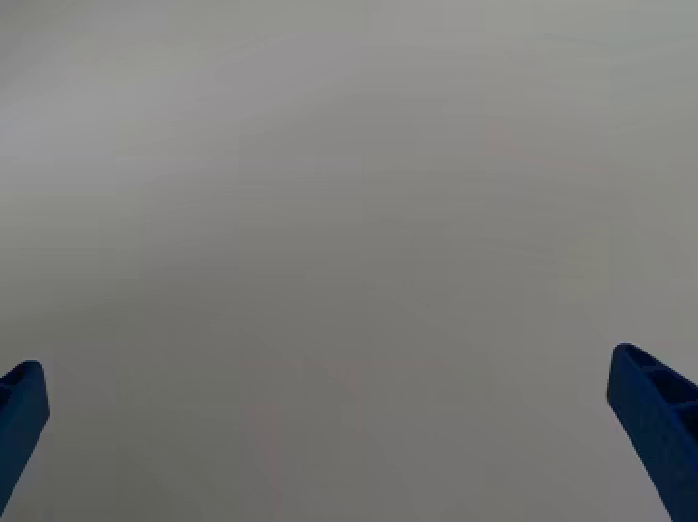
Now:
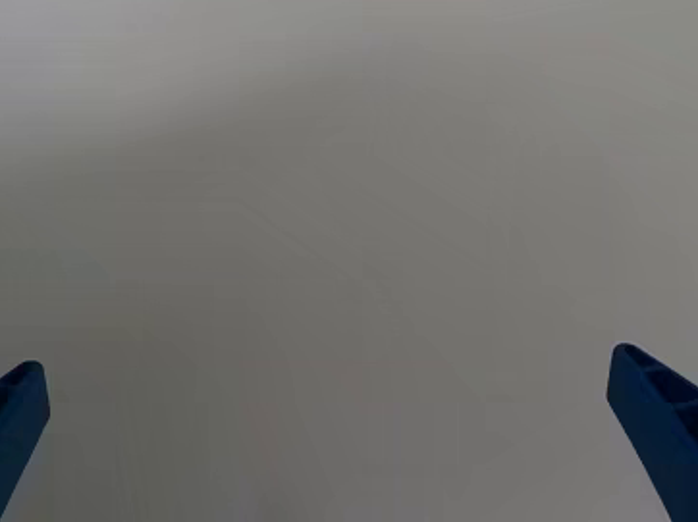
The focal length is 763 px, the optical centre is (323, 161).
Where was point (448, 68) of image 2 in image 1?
[454, 209]
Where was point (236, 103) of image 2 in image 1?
[243, 243]
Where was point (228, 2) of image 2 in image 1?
[235, 137]
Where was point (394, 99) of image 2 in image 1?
[401, 241]
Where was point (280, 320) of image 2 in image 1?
[288, 480]
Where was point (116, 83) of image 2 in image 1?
[124, 220]
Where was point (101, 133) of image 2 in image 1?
[108, 273]
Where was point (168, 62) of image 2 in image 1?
[176, 199]
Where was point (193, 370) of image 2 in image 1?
out of view
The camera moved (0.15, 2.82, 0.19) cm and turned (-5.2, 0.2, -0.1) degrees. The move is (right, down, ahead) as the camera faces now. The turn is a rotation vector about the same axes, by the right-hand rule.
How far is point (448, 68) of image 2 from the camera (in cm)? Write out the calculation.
In image 1: (454, 209)
Lens distortion: small
Without the rotation = (454, 209) rotated by (5.2, -0.2, 0.1) degrees = (451, 140)
Parallax in y = 140 - 68 = 72 px
Pixels from centre = 140 - 161 = -21 px
Depth = (focal length * move down - pixels from centre * move ahead) / parallax = (763 * 2.82 - (-21) * 0.19) / 72 = (2151.66 - (-3.99)) / 72 = 2155.65 / 72 = 29.9 cm
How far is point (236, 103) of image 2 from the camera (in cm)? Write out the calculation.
In image 1: (243, 243)
Lens distortion: small
Without the rotation = (243, 243) rotated by (5.2, -0.2, 0.1) degrees = (241, 173)
Parallax in y = 173 - 103 = 70 px
Pixels from centre = 173 - 161 = 12 px
Depth = (focal length * move down - pixels from centre * move ahead) / parallax = (763 * 2.82 - 12 * 0.19) / 70 = (2151.66 - 2.28) / 70 = 2149.38 / 70 = 30.7 cm
